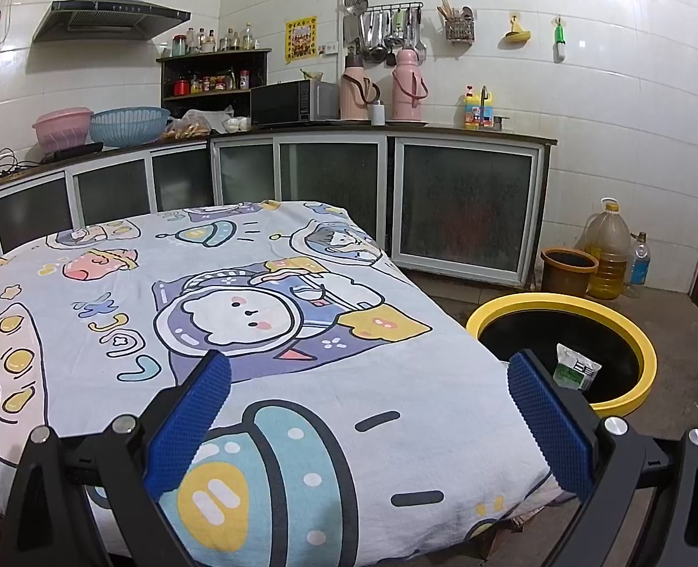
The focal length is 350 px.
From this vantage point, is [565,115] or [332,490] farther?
[565,115]

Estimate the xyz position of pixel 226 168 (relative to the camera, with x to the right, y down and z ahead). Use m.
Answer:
(-0.729, -0.661, 1.852)

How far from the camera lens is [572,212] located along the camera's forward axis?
1.562 m

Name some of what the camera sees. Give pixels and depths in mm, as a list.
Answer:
- green-and-white wrapper (575, 368): 438 mm
- yellow-rimmed bin (641, 341): 338 mm

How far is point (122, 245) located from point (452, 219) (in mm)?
1226

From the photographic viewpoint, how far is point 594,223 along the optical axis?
57.01 inches

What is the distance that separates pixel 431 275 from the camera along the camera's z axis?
1524 millimetres

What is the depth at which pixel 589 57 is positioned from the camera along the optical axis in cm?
117.3

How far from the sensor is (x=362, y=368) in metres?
0.277

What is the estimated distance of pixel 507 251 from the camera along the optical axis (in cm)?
132.5

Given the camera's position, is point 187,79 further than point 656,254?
Yes

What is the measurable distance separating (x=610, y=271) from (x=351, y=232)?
150.7 centimetres

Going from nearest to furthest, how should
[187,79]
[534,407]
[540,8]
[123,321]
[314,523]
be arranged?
[534,407]
[314,523]
[123,321]
[540,8]
[187,79]

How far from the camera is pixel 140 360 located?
0.916 ft

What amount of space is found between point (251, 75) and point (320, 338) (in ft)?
8.148

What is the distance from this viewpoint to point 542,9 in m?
1.170

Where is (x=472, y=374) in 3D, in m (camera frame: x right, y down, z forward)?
(0.099, 0.075, 0.262)

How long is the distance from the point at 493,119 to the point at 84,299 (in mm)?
1801
